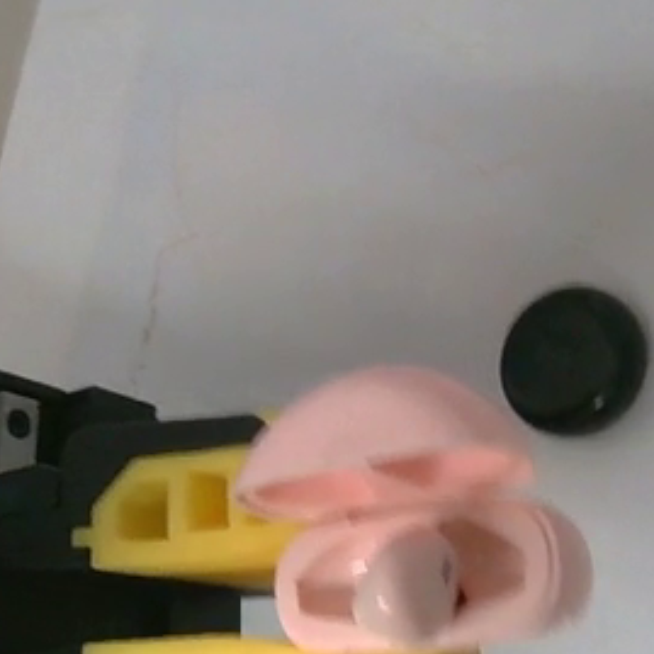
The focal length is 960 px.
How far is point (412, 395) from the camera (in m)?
0.129
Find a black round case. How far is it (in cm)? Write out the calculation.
Pixel: (572, 353)
Edges: (540, 430), (607, 295)
Span in pixels = sqrt((607 - 540)^2 + (430 - 295)^2) = 151 px
Real span: about 4.7 cm
Distance from the camera = focal length * real span / span in pixels = 960 * 4.7 / 151 = 29.9 cm
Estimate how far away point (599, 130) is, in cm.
32.1
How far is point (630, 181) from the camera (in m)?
0.311
